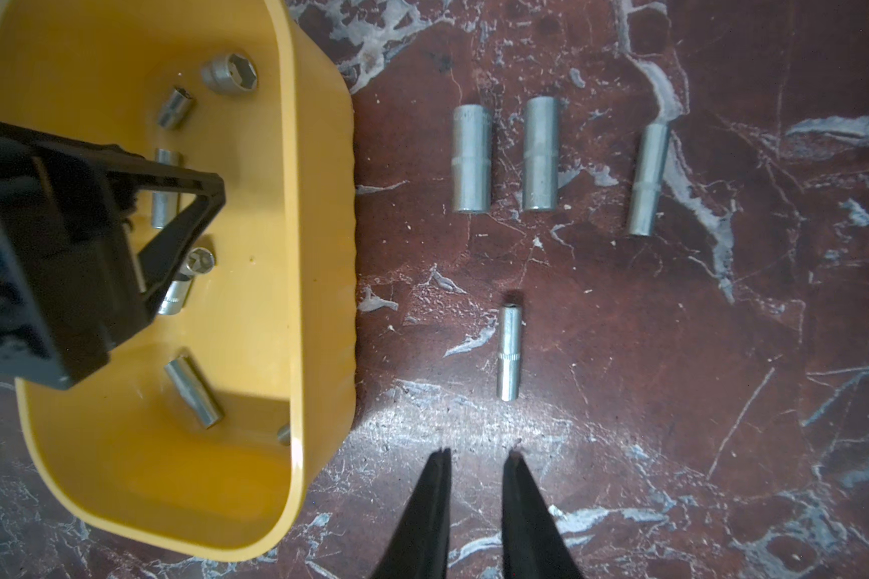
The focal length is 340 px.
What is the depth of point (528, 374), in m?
0.18
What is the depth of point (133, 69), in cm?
19.1
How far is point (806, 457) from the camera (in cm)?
16.1
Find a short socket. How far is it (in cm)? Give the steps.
Location: (228, 75)
Endpoints: (201, 73), (256, 73)
Apparent span = 256 − 201 = 55 px
Physical span ≈ 3.0 cm
Depth = focal length × physical span ÷ apparent span = 340 × 3.0 ÷ 55 = 18.5 cm
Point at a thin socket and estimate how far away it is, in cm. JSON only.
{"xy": [539, 192], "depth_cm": 16.0}
